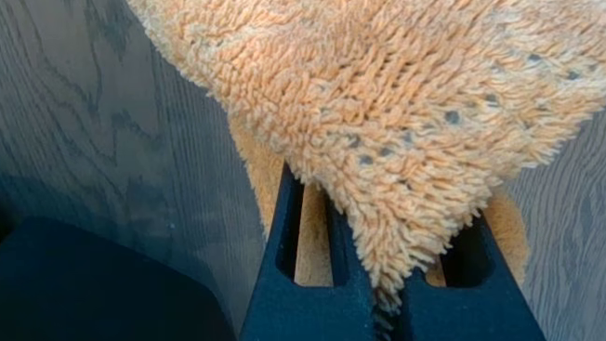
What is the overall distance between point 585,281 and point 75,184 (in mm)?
379

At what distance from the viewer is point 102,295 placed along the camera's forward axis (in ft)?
1.446

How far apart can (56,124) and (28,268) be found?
0.103 meters

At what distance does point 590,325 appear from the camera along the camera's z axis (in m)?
0.427

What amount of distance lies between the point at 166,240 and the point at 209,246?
0.117 feet

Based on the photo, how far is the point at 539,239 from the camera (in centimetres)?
39.5

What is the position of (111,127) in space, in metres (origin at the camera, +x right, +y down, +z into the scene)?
(-0.139, -0.032, 0.436)

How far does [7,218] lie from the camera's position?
0.504 m

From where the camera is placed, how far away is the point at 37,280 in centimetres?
41.7

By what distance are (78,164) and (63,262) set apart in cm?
7.3

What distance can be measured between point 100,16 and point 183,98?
0.076 meters

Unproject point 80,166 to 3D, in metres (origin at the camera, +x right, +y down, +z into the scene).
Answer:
(-0.170, -0.004, 0.461)

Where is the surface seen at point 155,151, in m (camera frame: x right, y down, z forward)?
(-0.108, -0.014, 0.441)

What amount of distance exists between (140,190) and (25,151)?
0.305 feet

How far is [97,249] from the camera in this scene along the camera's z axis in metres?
0.474

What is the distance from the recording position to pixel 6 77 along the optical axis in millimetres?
426

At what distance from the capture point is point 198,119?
419mm

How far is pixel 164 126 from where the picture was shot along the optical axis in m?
0.428
